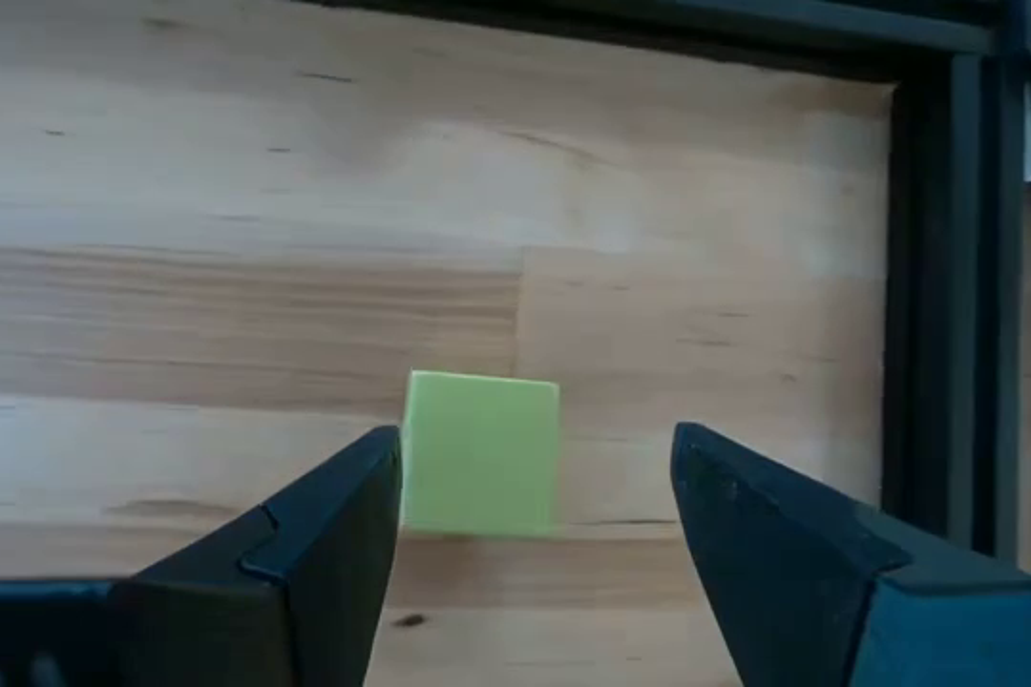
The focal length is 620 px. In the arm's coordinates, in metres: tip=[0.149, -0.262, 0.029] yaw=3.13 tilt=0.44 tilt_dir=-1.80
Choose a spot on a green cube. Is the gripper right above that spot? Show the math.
Green cube: pixel (482, 453)
Spot straight below the gripper: (534, 444)
Error right in the picture ~ -0.010 m
Error up in the picture ~ -0.002 m
Picture right, in the arm's axes = (cos(yaw), sin(yaw)) = (cos(3.13), sin(3.13)) = (-1.000, 0.012)
Picture up, in the arm's axes = (-sin(yaw), cos(yaw)) = (-0.012, -1.000)
Move = error right * picture right + error up * picture up = -0.010 * (-1.000, 0.012) + (-0.002) * (-0.012, -1.000) = (0.010, 0.002) m
Target = tip + move = (0.149, -0.262) + (0.010, 0.002) = (0.159, -0.260) m
Distance to move = sqrt(0.010**2 + 0.002**2) = 0.010 m
Lined up (within 0.02 m)? 0.010 < 0.02, so yes
